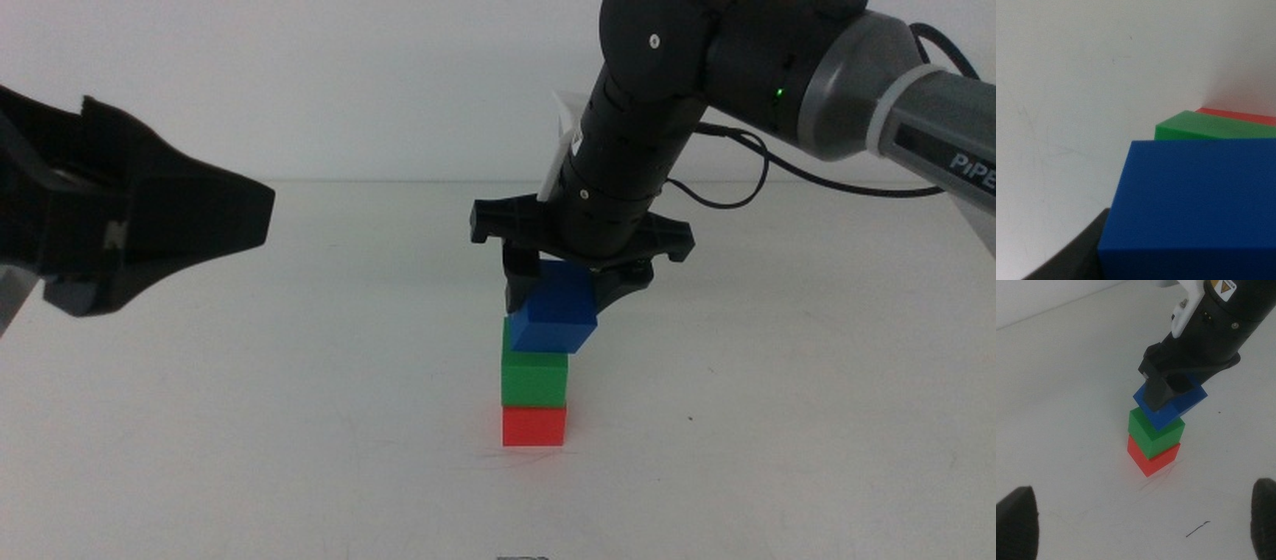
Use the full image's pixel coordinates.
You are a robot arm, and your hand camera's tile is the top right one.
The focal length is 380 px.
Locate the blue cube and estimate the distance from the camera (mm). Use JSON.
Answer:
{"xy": [1211, 205], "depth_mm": 98}

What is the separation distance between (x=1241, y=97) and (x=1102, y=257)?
0.168m

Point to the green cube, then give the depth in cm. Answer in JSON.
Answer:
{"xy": [1199, 126], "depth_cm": 17.4}

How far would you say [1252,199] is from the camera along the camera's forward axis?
99 millimetres

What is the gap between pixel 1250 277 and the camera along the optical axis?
89 mm

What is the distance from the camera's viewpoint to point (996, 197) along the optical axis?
307mm

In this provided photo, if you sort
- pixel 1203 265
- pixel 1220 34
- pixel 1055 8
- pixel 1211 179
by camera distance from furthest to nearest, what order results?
pixel 1055 8 → pixel 1220 34 → pixel 1211 179 → pixel 1203 265

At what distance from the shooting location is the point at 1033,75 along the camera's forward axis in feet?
0.916

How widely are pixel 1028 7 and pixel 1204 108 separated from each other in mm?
141

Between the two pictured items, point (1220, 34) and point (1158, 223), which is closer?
point (1158, 223)

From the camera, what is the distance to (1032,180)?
294mm

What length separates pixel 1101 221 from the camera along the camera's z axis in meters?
0.111

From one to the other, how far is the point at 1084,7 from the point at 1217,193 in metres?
0.196

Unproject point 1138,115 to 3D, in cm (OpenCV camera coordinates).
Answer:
(0.2, -1.7, 25.9)

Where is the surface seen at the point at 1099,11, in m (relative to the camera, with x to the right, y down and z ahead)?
(-0.024, -0.085, 0.256)

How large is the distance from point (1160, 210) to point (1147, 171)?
2.0 centimetres

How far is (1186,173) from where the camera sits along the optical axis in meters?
0.113

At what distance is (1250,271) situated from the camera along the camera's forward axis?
88 mm
